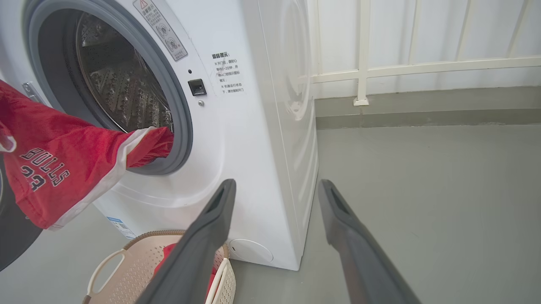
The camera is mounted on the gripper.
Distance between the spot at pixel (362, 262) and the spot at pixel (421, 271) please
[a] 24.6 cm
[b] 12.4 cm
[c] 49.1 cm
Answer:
c
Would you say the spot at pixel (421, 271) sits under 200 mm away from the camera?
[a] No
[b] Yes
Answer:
a
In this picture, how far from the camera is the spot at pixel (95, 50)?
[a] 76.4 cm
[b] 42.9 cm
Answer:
b
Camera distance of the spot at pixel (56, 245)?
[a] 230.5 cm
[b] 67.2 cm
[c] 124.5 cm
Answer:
b
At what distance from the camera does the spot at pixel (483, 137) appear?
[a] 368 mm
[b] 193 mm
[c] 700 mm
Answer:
c
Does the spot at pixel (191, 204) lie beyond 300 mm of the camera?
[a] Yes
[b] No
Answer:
a
